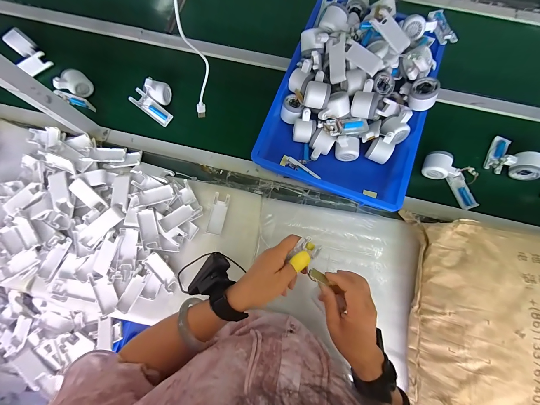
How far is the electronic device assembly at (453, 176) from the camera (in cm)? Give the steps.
Opposite edges: (425, 158), (479, 205)
Physical size ≈ 18.1 cm
Size in pixels = √((479 − 425)² + (205 − 158)²) = 72 px
Focal length ≈ 230 px
Depth = focal length × physical size ÷ size in pixels = 230 × 18.1 ÷ 72 = 57.8 cm
